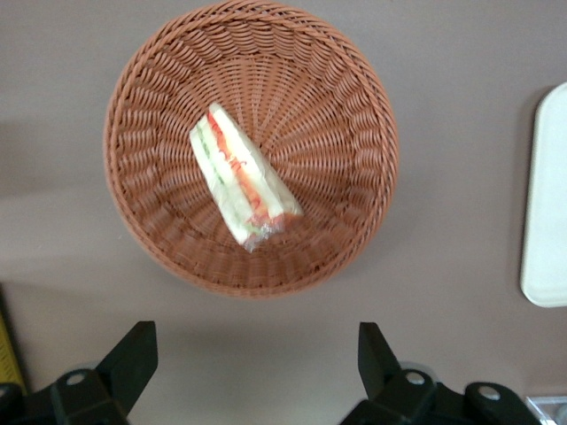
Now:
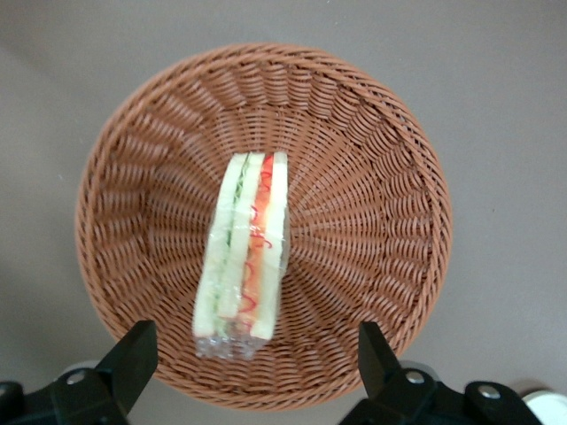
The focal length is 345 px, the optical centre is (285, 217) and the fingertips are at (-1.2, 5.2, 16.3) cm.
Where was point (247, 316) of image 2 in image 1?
[260, 209]
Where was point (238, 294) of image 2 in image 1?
[246, 202]
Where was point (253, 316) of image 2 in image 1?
[263, 206]
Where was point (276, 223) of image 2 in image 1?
[239, 146]
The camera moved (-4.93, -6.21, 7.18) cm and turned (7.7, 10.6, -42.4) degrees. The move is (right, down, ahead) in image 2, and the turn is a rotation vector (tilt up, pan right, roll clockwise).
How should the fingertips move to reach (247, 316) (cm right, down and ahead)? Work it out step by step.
Same point in image 1: (260, 209)
Lens distortion: small
With the camera's turn undone = (260, 209) rotated by (-7.7, -10.6, 42.4) degrees = (196, 213)
Shift in y = 213 - 316 = -103 px
Pixels from centre = 213 - 217 = -4 px
Depth = (focal length · move down - pixels from centre · move ahead) / shift = (345 · (-6.21) - (-4) · 7.18) / (-103) = (-2142.45 - (-28.72)) / (-103) = -2113.73 / (-103) = 20.5 cm
Right of the camera = (x - centre x) · depth / focal length = (247 - 285) · 20.5 / 345 = -2.3 cm
Down from the camera = (y - centre y) · depth / focal length = (316 - 217) · 20.5 / 345 = 5.9 cm
Offset = (right, down, depth) - fingertips = (-2.3, 5.9, 20.5) - (-1.2, 5.2, 16.3) = (-1.1, 0.7, 4.2) cm
If I closed now, would that point be between the fingertips? no
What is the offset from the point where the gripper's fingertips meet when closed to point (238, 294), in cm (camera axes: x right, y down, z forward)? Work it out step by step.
Same point in image 1: (246, 202)
Lens distortion: small
With the camera's turn undone = (246, 202) rotated by (-7.7, -10.6, 42.4) degrees = (190, 198)
Shift in y = 198 - 294 = -96 px
Pixels from centre = 198 - 217 = -19 px
Depth = (focal length · move down - pixels from centre · move ahead) / shift = (345 · (-6.21) - (-19) · 7.18) / (-96) = (-2142.45 - (-136.42)) / (-96) = -2006.03 / (-96) = 20.9 cm
Right of the camera = (x - centre x) · depth / focal length = (238 - 285) · 20.9 / 345 = -2.8 cm
Down from the camera = (y - centre y) · depth / focal length = (294 - 217) · 20.9 / 345 = 4.7 cm
Offset = (right, down, depth) - fingertips = (-2.8, 4.7, 20.9) - (-1.2, 5.2, 16.3) = (-1.6, -0.5, 4.6) cm
If I closed now, would that point be between the fingertips? no
